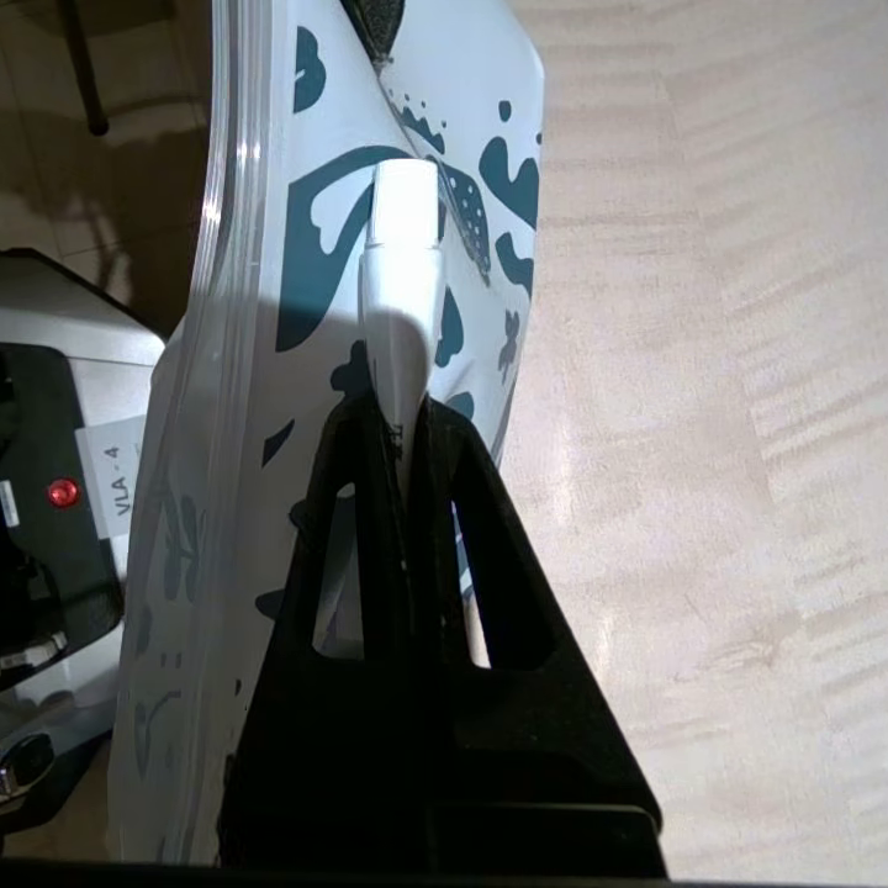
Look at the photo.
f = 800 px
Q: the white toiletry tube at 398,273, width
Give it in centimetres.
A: around 1.1 centimetres
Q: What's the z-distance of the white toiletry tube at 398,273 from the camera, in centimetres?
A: around 10.8 centimetres
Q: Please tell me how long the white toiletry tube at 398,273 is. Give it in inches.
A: around 1.7 inches
